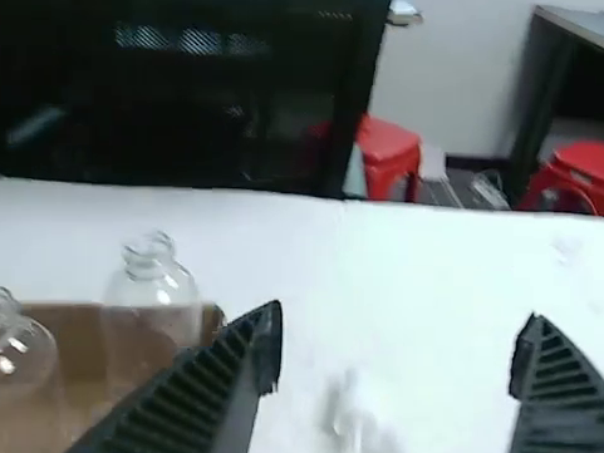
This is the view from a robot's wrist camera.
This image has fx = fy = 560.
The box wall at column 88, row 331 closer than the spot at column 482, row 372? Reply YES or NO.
YES.
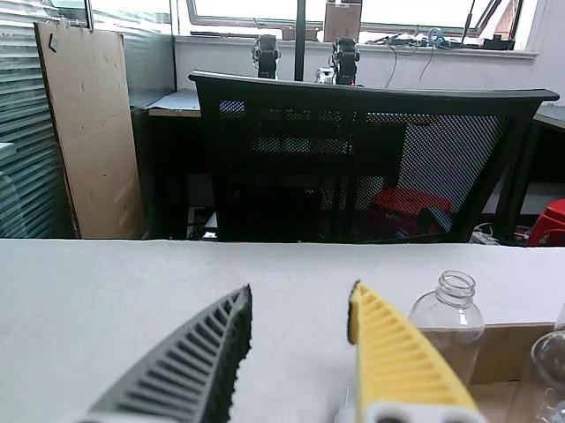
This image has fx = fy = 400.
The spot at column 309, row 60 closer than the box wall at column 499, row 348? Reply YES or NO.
NO.
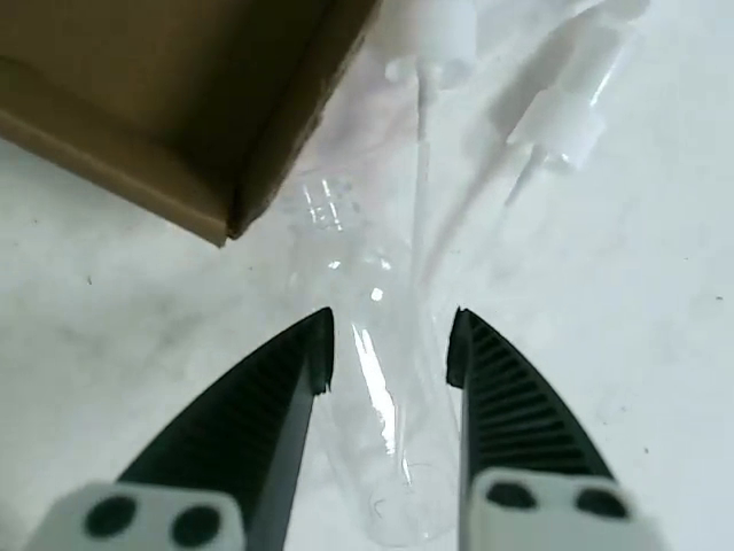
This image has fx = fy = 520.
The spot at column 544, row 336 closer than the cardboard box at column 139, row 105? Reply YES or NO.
NO.
